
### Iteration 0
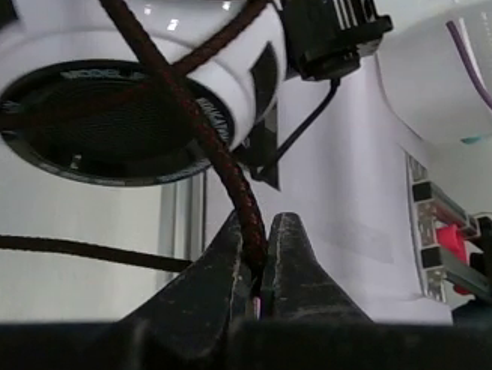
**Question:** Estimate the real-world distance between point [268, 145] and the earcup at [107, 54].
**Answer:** Just about 0.447 meters.


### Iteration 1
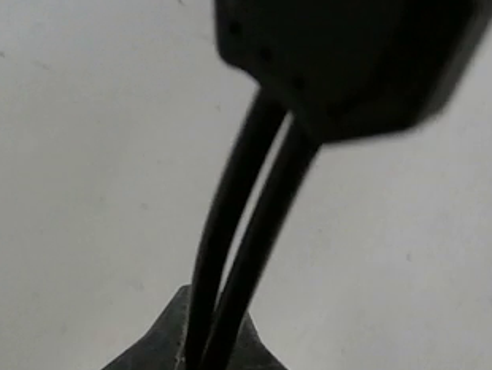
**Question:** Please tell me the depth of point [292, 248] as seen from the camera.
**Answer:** Roughly 0.308 meters from the viewpoint.

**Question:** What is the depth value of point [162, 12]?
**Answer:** 0.428 meters, roughly.

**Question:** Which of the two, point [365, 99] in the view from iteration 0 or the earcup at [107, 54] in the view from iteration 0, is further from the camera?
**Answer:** The more distant is point [365, 99] in the view from iteration 0.

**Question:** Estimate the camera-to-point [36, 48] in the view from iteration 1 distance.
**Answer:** Roughly 0.399 meters from the viewpoint.

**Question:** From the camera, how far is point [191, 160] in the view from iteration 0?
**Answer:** Looks like 0.199 meters.

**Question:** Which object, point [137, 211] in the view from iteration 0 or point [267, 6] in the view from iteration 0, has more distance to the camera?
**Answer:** Point [137, 211] in the view from iteration 0 is further away.

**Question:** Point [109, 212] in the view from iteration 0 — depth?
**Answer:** Point [109, 212] in the view from iteration 0 sits about 0.396 meters away.

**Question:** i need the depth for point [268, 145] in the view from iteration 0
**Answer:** It's about 0.589 meters away.

